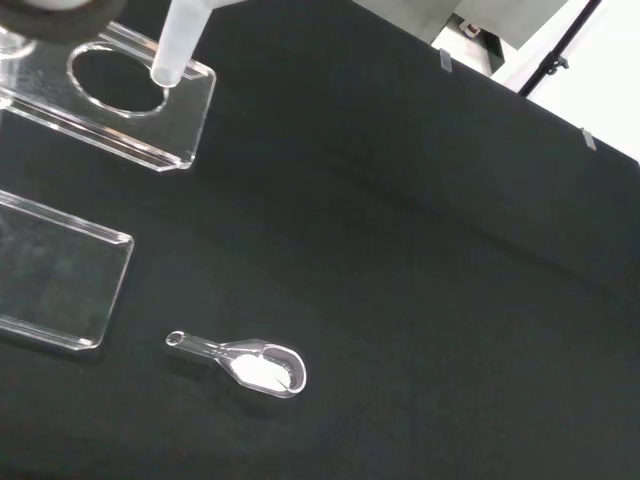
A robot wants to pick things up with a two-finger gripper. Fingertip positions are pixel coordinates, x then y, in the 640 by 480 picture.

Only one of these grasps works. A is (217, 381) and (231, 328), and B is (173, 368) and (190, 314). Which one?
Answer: A

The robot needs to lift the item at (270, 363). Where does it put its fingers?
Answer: [[230, 382], [243, 332]]

